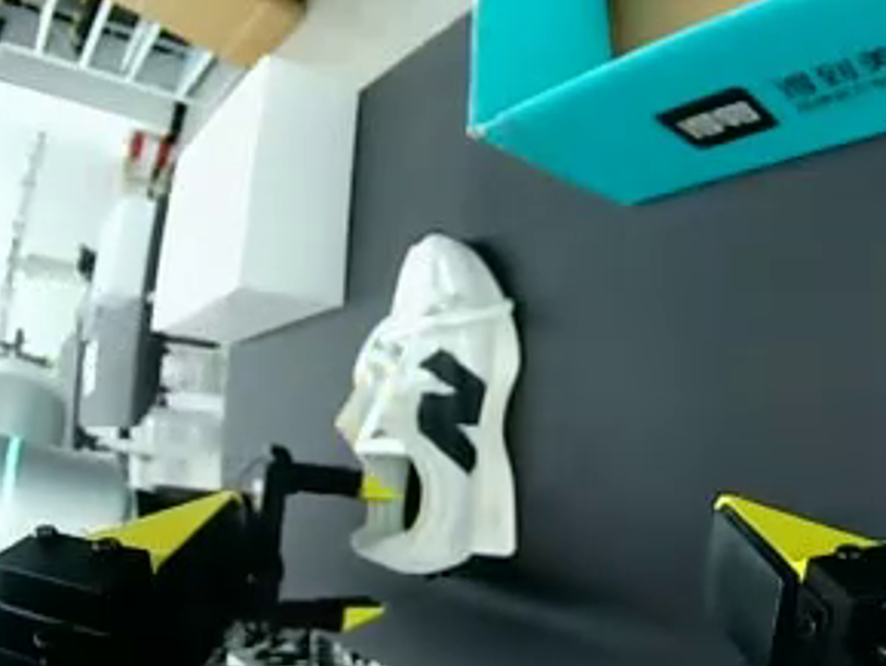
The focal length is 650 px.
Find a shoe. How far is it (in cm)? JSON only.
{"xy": [421, 422], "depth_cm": 47.9}
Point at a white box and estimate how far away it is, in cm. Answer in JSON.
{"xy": [255, 216], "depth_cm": 70.4}
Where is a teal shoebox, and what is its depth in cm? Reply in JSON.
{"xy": [712, 78], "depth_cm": 30.2}
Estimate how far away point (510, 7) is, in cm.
42.2
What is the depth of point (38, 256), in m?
3.454
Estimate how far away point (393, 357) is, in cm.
50.0
